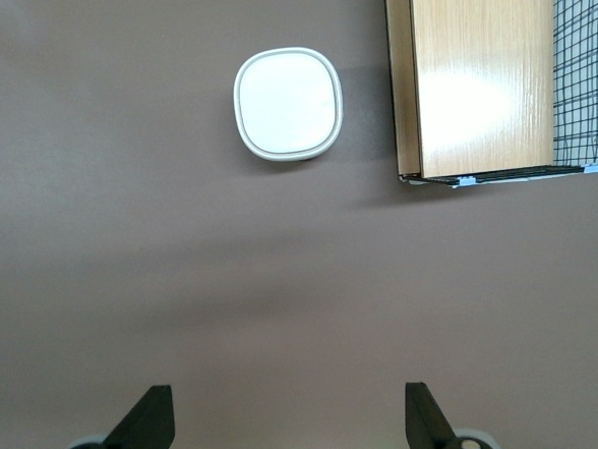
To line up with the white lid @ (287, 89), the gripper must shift left.
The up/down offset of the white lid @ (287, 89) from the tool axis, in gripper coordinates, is 0.200 meters up.
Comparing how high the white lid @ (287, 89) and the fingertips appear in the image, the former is higher.
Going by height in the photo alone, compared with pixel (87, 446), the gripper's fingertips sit higher.
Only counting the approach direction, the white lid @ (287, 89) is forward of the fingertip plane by 0.347 meters.
